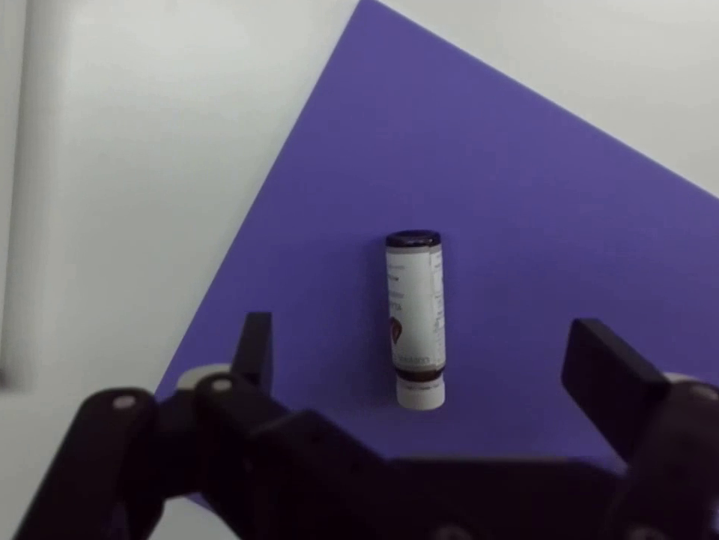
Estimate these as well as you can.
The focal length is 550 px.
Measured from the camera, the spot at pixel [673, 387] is 4.9 in away.
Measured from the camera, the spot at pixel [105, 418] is 3.9 in away.
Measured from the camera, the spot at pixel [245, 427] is 3.9 in away.
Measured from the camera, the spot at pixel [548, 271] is 10.1 in away.
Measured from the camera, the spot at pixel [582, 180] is 9.7 in away.
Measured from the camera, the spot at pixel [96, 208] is 10.1 in away.
